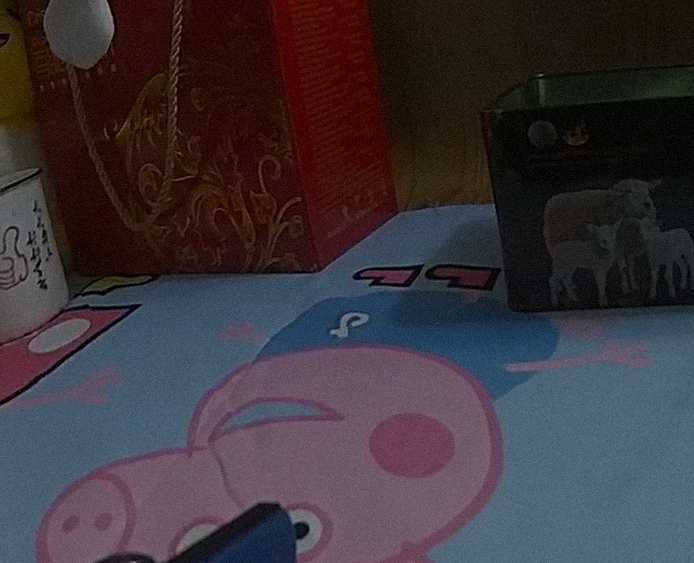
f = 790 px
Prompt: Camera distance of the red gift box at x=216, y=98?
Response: 406 mm

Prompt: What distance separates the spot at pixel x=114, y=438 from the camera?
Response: 289 mm

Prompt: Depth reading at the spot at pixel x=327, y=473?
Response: 236 mm

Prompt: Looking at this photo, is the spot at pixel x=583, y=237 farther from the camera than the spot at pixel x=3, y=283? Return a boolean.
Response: false

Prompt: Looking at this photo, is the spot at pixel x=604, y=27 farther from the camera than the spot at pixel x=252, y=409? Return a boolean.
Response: true

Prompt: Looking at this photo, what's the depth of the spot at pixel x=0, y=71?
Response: 460 mm

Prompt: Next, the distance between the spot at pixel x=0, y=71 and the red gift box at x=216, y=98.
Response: 170 mm

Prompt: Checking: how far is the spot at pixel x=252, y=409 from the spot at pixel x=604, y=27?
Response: 306 mm

